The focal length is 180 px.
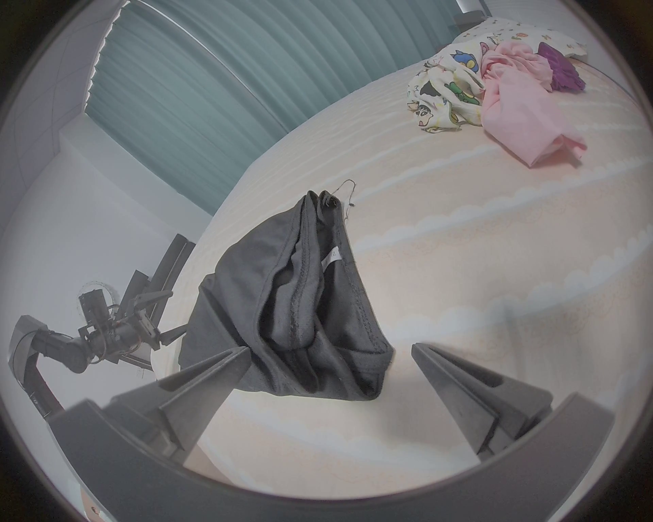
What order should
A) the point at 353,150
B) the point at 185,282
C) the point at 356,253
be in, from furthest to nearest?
the point at 185,282, the point at 353,150, the point at 356,253

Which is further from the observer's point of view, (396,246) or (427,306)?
(396,246)

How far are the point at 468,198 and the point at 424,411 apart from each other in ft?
0.504

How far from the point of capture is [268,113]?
3.757ft

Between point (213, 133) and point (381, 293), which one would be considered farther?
point (213, 133)

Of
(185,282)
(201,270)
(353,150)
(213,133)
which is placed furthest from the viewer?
(213,133)

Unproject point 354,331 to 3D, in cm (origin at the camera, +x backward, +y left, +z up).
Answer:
(-11.7, -2.0, -4.8)

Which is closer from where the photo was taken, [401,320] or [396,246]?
[401,320]

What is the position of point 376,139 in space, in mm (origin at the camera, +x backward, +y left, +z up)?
(-254, -85, 205)

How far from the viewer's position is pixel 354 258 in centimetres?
15.5

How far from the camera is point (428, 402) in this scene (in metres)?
0.071

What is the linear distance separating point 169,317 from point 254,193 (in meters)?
0.543

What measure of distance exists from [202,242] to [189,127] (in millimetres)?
1462

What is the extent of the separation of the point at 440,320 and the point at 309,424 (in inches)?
4.47

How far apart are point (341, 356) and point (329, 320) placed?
3.1 centimetres

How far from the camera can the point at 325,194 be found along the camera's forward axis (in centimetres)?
19.9

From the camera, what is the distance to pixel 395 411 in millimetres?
78

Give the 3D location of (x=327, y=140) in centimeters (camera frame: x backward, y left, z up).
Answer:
(-39.9, -0.3, 31.1)

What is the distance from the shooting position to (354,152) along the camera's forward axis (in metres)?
0.273

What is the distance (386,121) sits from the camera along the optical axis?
27.5cm

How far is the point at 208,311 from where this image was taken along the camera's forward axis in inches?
7.66

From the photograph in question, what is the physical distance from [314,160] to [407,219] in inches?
12.05

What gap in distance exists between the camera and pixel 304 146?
49.6cm
